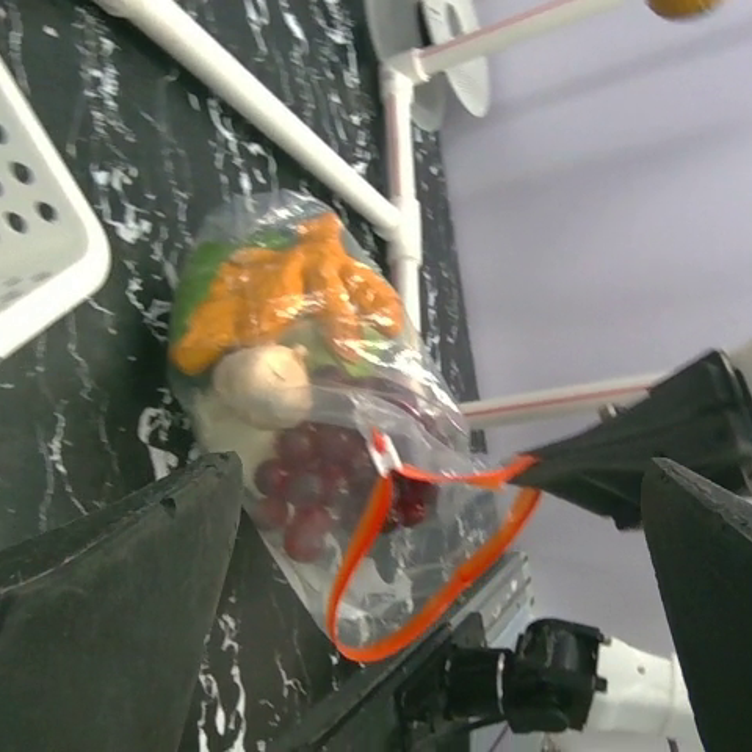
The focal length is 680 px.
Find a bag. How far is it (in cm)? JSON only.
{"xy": [310, 390], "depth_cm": 34.5}
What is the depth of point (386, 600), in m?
0.41
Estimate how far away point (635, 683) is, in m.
0.57
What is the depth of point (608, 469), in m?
0.37
